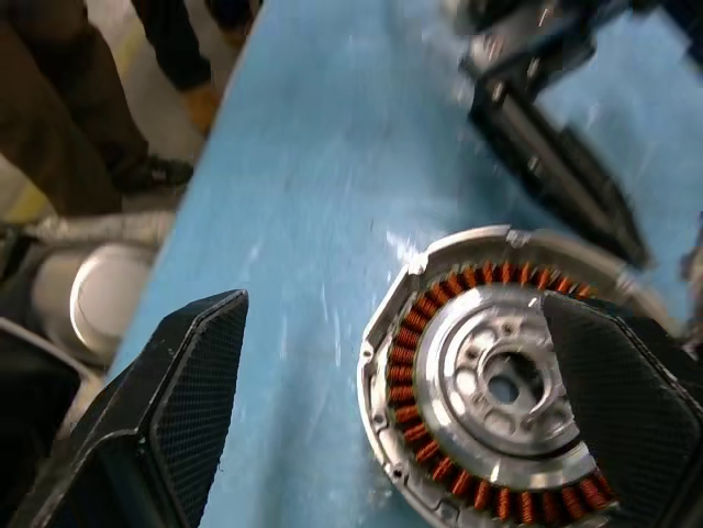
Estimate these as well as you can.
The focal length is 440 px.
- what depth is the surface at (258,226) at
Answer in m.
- It's about 0.202 m away.
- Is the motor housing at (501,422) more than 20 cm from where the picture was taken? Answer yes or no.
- No.
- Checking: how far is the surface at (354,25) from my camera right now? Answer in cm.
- Roughly 26.0 cm.
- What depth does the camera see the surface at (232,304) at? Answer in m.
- Depth: 0.090 m.
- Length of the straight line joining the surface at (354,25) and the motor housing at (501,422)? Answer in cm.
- About 23.7 cm apart.
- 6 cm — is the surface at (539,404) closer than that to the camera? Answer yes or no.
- No.
